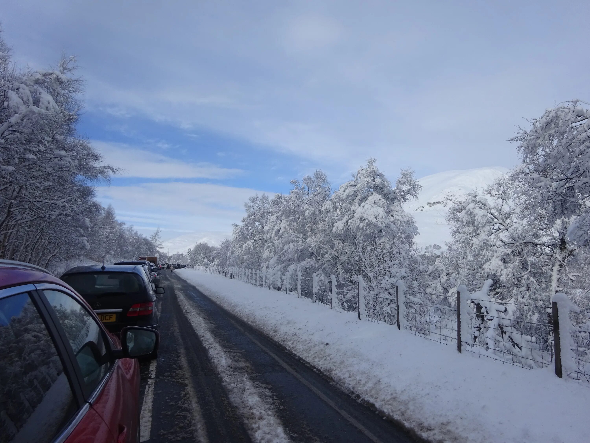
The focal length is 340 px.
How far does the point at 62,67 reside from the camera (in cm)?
1872

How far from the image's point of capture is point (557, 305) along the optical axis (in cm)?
537

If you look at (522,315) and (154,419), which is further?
(522,315)

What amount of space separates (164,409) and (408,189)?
2090 cm

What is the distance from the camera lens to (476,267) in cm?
1950

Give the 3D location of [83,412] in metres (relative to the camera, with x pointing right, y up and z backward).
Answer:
(-1.01, -0.91, -1.60)

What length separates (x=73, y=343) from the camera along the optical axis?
73.5 inches

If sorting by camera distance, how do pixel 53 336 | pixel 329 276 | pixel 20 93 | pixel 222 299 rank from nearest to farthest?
pixel 53 336 → pixel 20 93 → pixel 222 299 → pixel 329 276

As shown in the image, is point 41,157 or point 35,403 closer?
point 35,403

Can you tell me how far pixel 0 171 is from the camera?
37.8 feet

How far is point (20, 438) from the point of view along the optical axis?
118 cm

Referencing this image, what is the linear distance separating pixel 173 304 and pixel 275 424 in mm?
13882

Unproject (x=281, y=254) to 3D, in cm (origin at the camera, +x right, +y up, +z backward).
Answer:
(-110, -269, -2778)

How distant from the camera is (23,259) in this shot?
78.7ft

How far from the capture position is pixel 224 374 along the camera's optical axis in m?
6.30

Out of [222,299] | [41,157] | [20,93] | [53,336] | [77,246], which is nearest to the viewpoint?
[53,336]

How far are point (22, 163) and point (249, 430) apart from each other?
45.9 feet

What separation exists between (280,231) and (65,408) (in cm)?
2714

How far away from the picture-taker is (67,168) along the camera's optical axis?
14.4 metres

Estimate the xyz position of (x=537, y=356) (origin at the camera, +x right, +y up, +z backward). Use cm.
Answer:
(630, -349, -874)

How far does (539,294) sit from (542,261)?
1828 mm

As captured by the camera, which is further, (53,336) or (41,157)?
(41,157)

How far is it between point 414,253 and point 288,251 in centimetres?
1059
